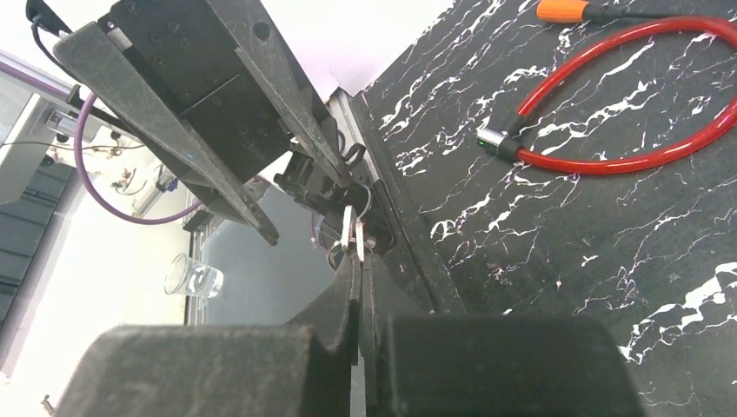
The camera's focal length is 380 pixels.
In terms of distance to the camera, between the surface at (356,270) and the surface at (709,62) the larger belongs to the surface at (709,62).
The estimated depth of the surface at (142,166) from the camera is 131.7 centimeters.
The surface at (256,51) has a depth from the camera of 16.6 centimeters.
